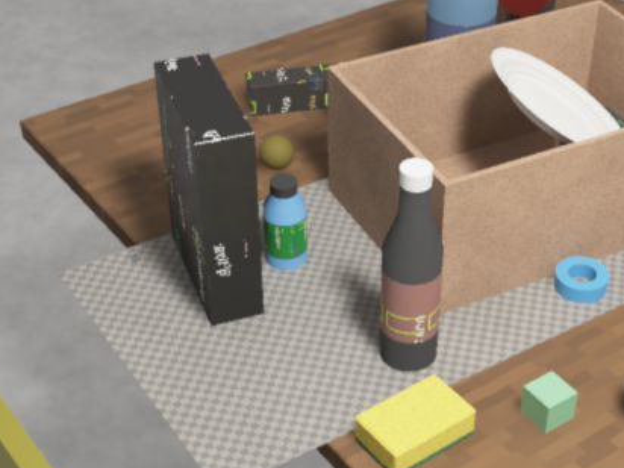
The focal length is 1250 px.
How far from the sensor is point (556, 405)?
1173mm

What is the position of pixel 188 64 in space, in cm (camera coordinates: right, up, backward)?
(-12.6, 17.4, -130.2)

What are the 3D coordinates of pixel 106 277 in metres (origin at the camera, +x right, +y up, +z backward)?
(-0.225, -0.049, -1.391)

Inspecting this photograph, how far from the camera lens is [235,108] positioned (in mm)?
1234

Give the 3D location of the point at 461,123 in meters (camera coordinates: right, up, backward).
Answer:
(0.185, 0.137, -1.545)

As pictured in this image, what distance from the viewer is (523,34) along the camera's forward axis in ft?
4.949

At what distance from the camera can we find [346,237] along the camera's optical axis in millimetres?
1444

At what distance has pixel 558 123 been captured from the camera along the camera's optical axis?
1407 millimetres

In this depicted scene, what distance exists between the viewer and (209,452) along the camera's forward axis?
46.51 inches

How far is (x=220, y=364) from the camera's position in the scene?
1277mm

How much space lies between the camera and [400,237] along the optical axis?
1.175 m

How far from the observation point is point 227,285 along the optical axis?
1297 mm
